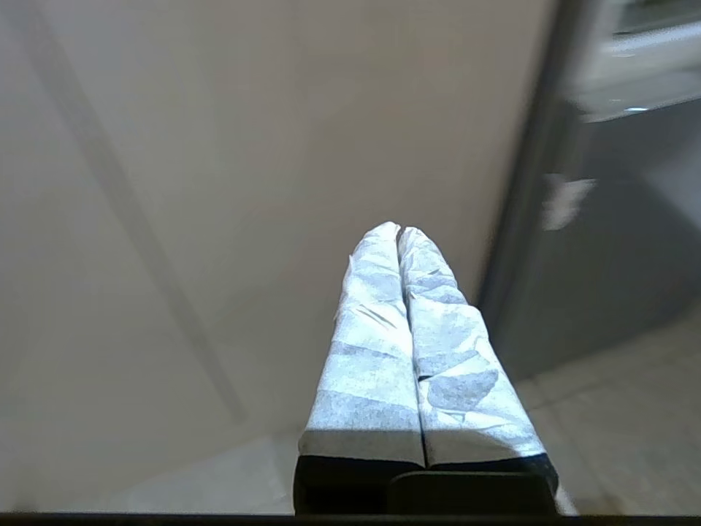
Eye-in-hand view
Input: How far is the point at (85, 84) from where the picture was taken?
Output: I'd say 44.2 centimeters.
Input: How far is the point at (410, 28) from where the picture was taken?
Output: I'd say 50.6 centimeters.
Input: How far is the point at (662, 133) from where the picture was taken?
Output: I'd say 64.8 centimeters.
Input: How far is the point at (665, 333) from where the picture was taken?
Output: I'd say 129.4 centimeters.
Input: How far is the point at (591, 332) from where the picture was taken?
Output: I'd say 112.9 centimeters.
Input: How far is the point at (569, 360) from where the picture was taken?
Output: I'd say 122.6 centimeters.
